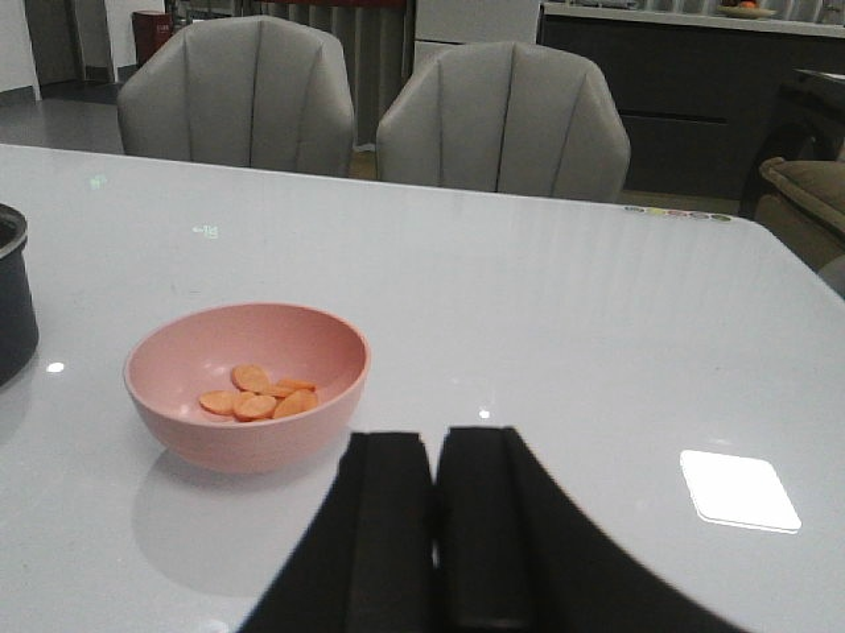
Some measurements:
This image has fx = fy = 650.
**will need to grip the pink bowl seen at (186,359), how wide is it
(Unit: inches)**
4.6 in.

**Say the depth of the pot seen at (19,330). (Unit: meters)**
0.431 m.

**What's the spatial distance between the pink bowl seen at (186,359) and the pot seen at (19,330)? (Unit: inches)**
5.1 in.

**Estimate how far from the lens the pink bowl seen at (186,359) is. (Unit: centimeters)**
39.5 cm.

